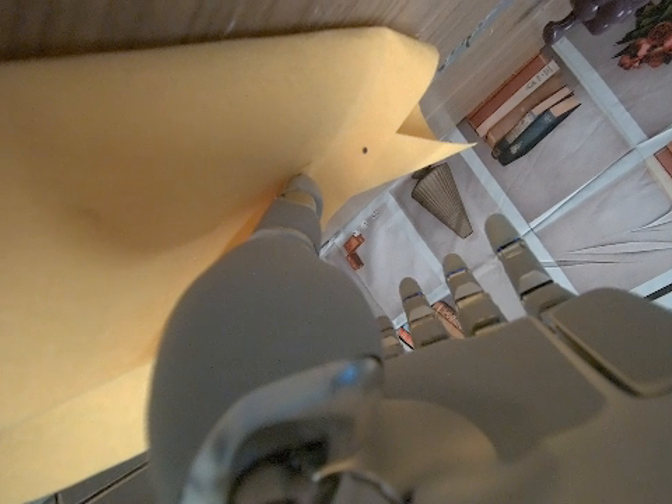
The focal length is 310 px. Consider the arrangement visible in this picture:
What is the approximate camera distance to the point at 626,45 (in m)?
0.384

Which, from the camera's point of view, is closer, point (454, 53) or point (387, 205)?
point (454, 53)

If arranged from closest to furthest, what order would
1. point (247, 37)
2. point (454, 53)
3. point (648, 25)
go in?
point (247, 37) < point (454, 53) < point (648, 25)

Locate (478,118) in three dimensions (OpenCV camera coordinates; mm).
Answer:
(213, -183, 445)

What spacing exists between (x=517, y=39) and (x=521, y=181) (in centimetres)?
20.2

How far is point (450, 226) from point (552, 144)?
0.583ft

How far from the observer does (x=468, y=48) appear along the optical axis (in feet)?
0.716

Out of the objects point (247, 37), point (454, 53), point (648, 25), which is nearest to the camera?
point (247, 37)

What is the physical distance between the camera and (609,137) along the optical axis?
0.389 m

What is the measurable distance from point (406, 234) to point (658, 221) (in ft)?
1.190

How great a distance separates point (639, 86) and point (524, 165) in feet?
0.572

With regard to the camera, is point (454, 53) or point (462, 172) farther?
point (462, 172)

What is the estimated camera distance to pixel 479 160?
452 mm

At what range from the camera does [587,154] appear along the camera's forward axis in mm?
391

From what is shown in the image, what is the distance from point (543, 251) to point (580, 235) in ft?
0.164

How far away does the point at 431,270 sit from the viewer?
1.734 ft

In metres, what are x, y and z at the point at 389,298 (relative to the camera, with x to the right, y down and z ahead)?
(0.107, 0.084, 0.586)

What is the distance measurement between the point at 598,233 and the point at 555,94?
193mm

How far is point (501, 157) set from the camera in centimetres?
43.5

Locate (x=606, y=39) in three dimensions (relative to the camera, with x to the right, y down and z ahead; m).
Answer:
(0.376, -0.271, 0.393)

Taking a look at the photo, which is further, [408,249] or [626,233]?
[408,249]

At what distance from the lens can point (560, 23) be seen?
254 millimetres

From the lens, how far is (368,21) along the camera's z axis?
13.3 cm
